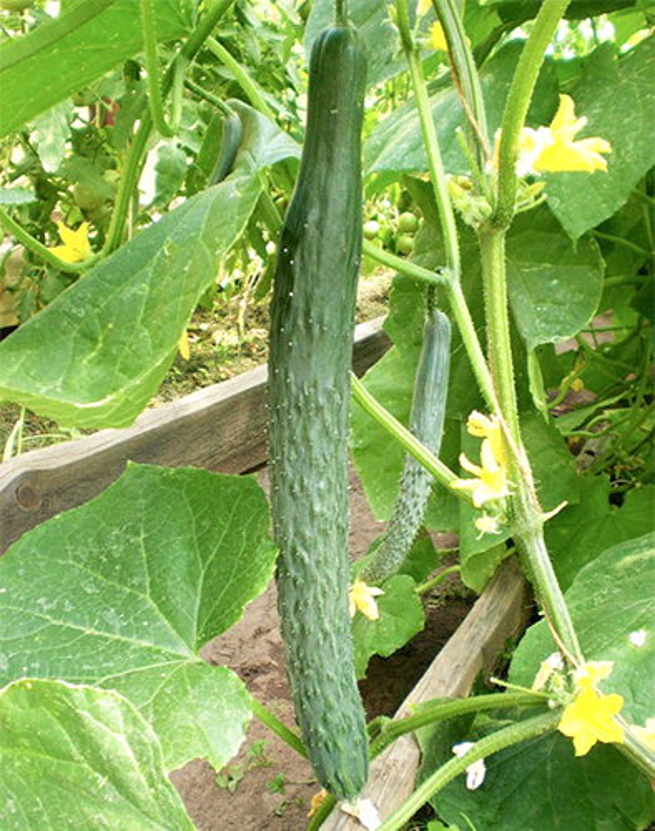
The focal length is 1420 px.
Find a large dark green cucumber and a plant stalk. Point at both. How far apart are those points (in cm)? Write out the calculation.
Large dark green cucumber: at (316, 411), depth ≈ 56.1 cm
Plant stalk: at (451, 713), depth ≈ 63.7 cm
Gap in the image plane ≈ 14.8 cm
Depth gap = 63.7 - 56.1 = 7.6 cm
Straight-line distance = sqrt(gap in the image plane^2 + depth gap^2) = sqrt(14.8^2 + 7.6^2) = 16.6 cm
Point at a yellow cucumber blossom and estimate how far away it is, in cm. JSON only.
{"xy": [557, 147], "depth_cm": 55.7}
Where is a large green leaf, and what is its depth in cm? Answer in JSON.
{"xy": [451, 115], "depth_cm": 76.1}
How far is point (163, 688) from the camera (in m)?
0.614
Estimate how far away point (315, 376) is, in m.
0.557
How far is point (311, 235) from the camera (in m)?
0.542
